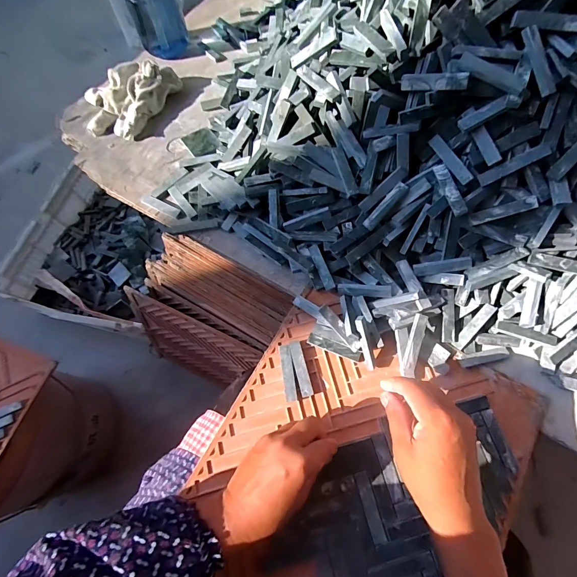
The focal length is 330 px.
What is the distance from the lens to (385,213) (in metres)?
0.376

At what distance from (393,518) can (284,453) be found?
0.136 meters

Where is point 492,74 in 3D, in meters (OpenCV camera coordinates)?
(0.182, -0.191, 0.290)

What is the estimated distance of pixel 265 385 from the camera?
1.247ft

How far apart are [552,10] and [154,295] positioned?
2.110 feet

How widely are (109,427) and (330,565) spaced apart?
586 millimetres

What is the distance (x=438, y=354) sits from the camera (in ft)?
1.224

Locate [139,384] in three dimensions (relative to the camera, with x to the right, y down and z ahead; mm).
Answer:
(-371, 239, 830)

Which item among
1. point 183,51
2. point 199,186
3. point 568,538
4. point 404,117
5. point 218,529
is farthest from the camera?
point 568,538

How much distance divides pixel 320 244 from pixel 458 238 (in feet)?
0.517

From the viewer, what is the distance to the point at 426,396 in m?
0.276

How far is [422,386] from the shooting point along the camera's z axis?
0.936 feet

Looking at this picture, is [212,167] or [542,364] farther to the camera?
[212,167]

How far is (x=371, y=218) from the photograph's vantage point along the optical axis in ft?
1.241

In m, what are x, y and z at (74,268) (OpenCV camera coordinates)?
(-0.491, -0.046, 0.768)

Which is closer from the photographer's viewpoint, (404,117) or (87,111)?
(404,117)

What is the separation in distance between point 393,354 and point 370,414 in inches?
2.81

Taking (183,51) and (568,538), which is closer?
(183,51)

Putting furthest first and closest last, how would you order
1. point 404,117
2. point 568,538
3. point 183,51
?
point 568,538 > point 183,51 > point 404,117

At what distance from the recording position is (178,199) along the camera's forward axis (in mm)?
456

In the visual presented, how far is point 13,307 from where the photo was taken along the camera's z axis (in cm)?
70.1

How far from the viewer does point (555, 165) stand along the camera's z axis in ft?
1.016

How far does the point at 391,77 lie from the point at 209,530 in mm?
444
